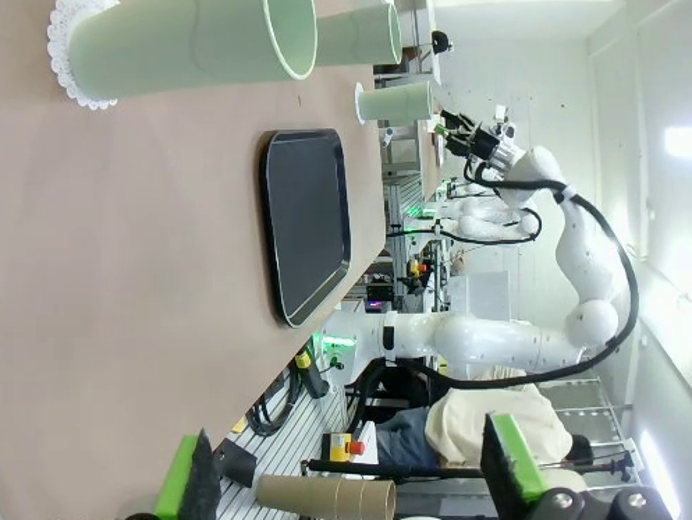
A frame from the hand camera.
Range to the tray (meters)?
0.71 meters
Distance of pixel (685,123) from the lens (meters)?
2.78 meters
